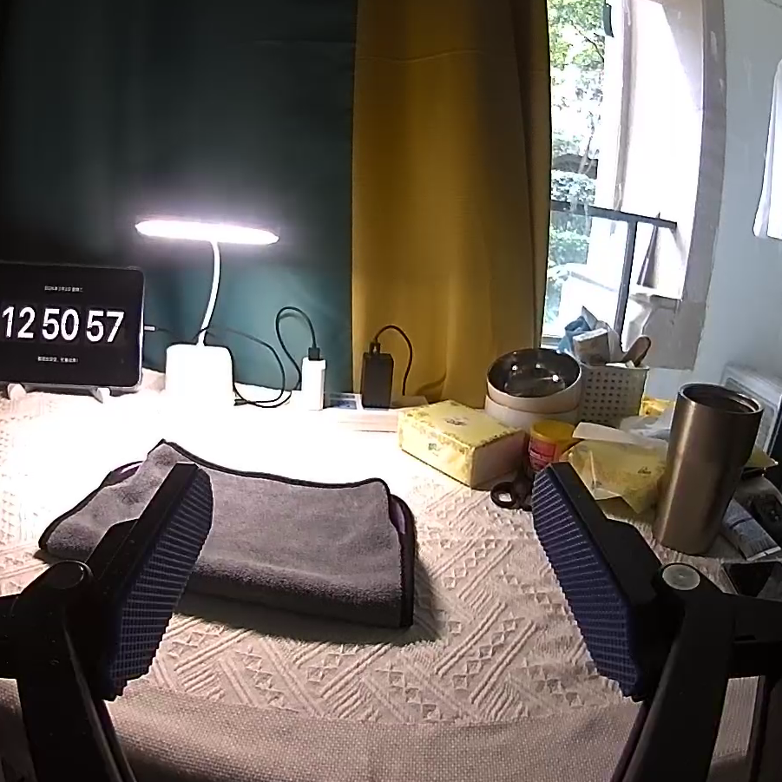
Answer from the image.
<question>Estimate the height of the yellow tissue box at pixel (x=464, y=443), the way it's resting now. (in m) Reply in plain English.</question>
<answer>Its top is 0.052 m up.</answer>
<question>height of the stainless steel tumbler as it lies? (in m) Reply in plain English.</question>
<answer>I'd say 0.153 m.</answer>
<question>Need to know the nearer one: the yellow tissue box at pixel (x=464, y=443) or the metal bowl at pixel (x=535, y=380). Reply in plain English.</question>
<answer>The closer one is the yellow tissue box.</answer>
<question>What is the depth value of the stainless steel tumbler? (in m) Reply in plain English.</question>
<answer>0.397 m.</answer>
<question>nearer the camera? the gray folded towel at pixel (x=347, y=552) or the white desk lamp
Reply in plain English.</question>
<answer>The gray folded towel is the nearer one.</answer>
